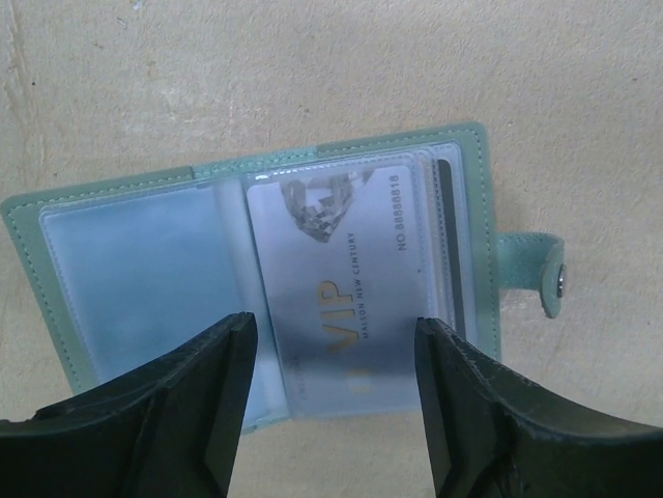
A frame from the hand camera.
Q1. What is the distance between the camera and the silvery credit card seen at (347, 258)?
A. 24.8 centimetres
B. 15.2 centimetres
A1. B

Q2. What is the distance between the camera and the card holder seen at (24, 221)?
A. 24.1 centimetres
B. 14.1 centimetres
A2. B

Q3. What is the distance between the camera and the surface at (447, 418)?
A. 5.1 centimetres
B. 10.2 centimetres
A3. B

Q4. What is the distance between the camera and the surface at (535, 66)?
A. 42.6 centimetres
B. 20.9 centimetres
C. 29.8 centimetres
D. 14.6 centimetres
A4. D

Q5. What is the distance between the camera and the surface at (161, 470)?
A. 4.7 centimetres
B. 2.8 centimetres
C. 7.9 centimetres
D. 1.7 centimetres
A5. C

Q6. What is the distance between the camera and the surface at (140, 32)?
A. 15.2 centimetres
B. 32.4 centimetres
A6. A

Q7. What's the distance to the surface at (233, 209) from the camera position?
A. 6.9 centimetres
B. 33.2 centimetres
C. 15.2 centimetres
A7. C

